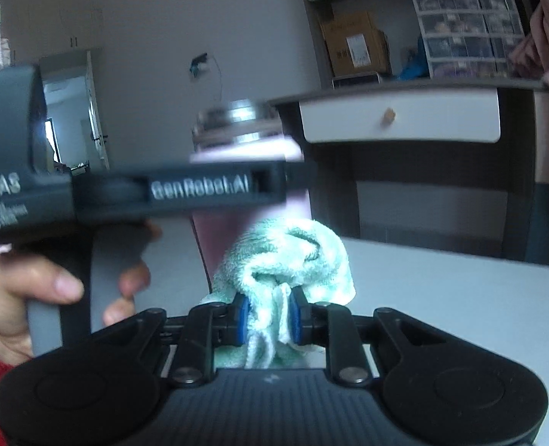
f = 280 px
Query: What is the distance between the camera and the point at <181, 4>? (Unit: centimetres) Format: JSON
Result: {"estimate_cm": 173.0}
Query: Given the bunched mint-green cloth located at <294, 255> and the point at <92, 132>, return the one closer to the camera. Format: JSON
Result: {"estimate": "bunched mint-green cloth located at <294, 255>"}
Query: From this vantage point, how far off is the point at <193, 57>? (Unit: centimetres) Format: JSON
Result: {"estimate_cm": 186.7}
